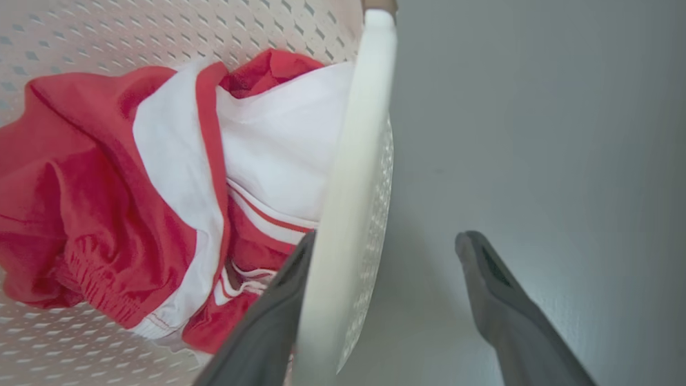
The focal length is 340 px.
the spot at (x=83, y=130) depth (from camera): 20.8 centimetres
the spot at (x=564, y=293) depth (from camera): 21.2 centimetres
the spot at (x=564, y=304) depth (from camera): 21.1 centimetres
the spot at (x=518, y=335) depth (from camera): 6.8 centimetres
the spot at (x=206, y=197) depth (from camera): 18.9 centimetres
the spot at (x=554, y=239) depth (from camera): 21.9 centimetres
